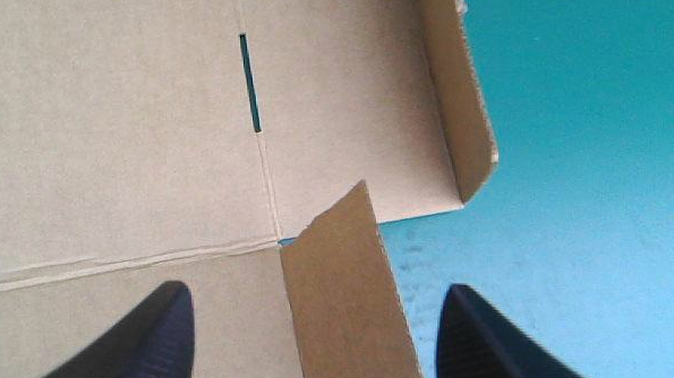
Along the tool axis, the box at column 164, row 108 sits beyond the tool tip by 19.0 centimetres.
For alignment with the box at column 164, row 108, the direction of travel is left.
